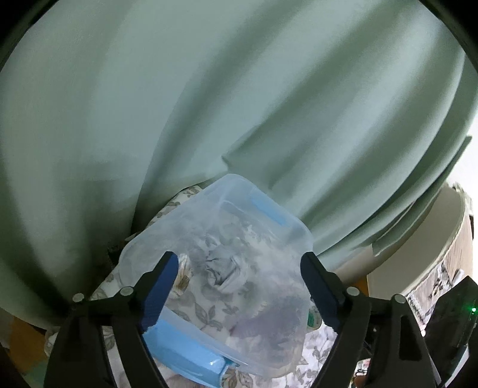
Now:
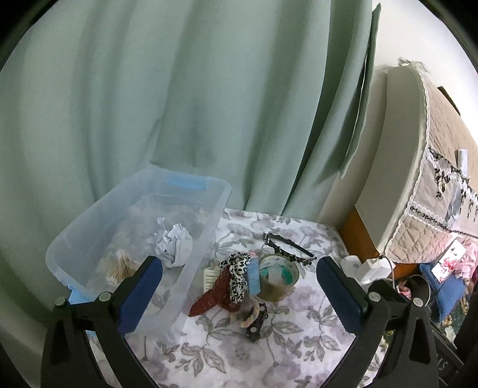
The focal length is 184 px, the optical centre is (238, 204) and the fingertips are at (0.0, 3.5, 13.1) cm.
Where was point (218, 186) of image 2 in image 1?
[298, 231]
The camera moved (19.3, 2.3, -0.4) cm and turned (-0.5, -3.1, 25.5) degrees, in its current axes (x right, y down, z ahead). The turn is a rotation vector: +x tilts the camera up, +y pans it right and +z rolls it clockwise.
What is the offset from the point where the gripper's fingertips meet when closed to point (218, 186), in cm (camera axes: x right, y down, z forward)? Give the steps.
Match in image 1: (298, 231)
Lens distortion: small
Corrected for the turn = (298, 231) rotated by (0.5, 3.1, -25.5) degrees = (314, 199)
Parallax in x = 314 − 218 = 96 px
Pixels from centre = 314 − 238 = 76 px
Depth = (focal length × move right − pixels from centre × move ahead) / parallax = (184 × 19.3 − 76 × (-0.4)) / 96 = (3551.2 − (-30.4)) / 96 = 3581.6 / 96 = 37.3 cm
Right of the camera ≈ -4.1 cm
Down from the camera ≈ -3.5 cm
From the fingertips = (right, down, depth) − fingertips = (-4.1, -3.5, 37.3) − (0.0, 3.5, 13.1) = (-4.1, -7.0, 24.2) cm
Between the fingers? no
